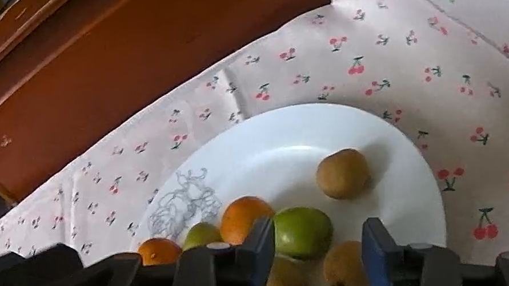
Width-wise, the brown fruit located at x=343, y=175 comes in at 0.030 m.
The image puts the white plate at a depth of 0.288 m.
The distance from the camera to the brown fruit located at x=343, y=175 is 0.230 m.
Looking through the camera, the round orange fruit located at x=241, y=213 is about 0.231 m away.
